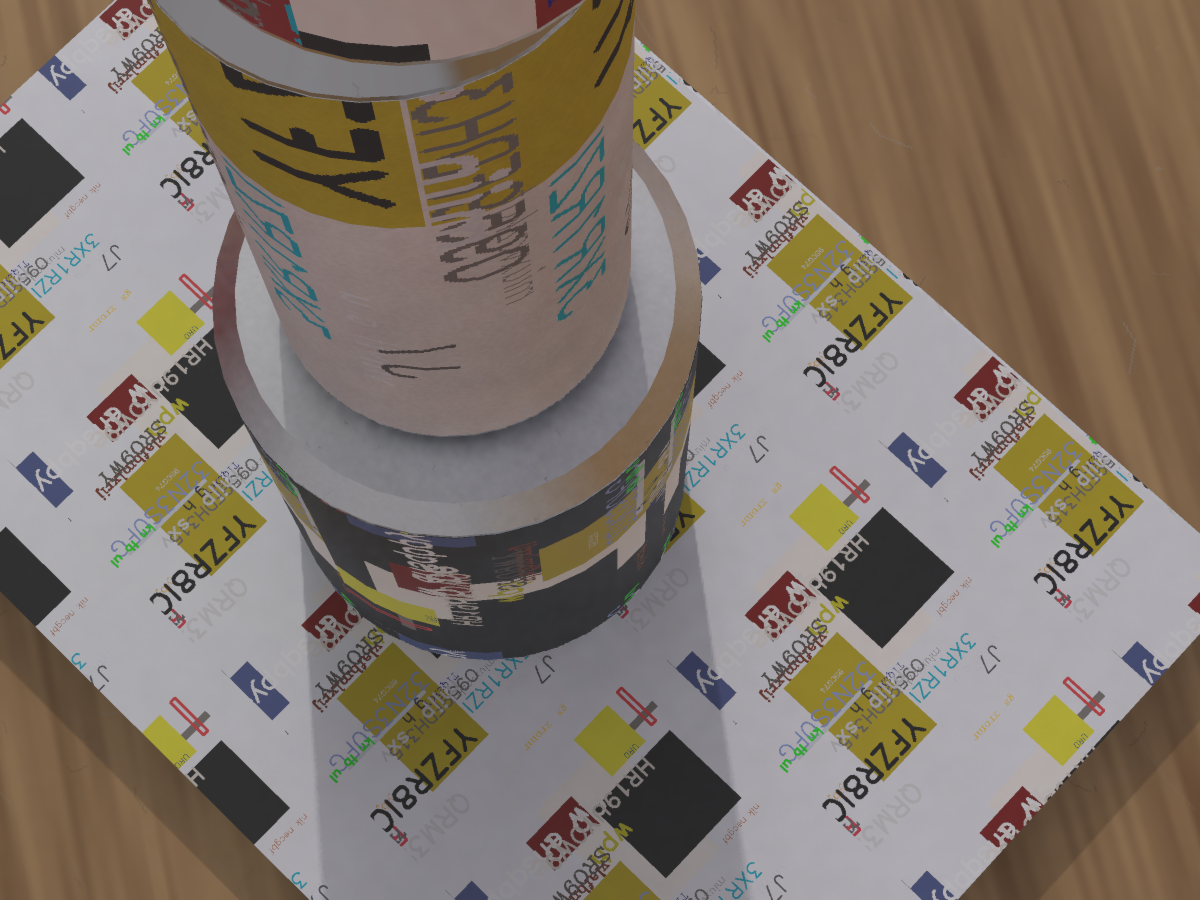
### What is the distance between the camera and pixel (315, 523)?
40.5 cm

### Measure the straight-line distance from pixel (278, 523) to pixel (863, 600).
11.2 cm

### Give me the depth of pixel (278, 523).
48.6 cm

### What distance is there between pixel (1093, 771) and pixel (153, 720)?
17.7 cm

### What distance separates pixel (1093, 771) from the camera?
48.2 cm

### Distance between pixel (701, 737) and pixel (575, 141) please
21.1 cm

### Which is farther away in this picture, pixel (575, 141) or pixel (153, 720)?
pixel (153, 720)

### How far away does pixel (701, 737) sit from the point where this was shot?
47.5 cm

